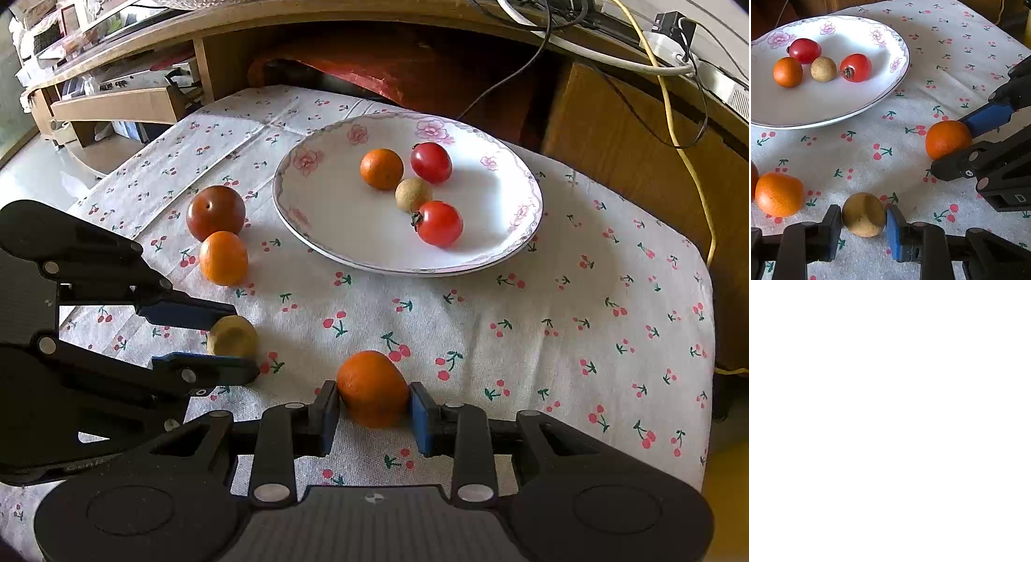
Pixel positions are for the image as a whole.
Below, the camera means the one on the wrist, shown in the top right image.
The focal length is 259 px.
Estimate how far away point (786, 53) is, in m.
0.28
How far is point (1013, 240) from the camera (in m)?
0.15
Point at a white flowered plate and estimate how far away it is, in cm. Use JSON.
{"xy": [791, 115], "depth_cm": 22.0}
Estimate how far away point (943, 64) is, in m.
0.26
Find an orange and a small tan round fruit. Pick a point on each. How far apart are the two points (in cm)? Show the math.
Orange: at (779, 195), depth ≈ 15.6 cm
Small tan round fruit: at (863, 214), depth ≈ 14.4 cm
Difference in the image plane ≈ 5.4 cm
Depth difference = 15.6 - 14.4 = 1.2 cm
Straight-line distance = sqrt(difference in the image plane^2 + depth difference^2) = sqrt(5.4^2 + 1.2^2) = 5.5 cm
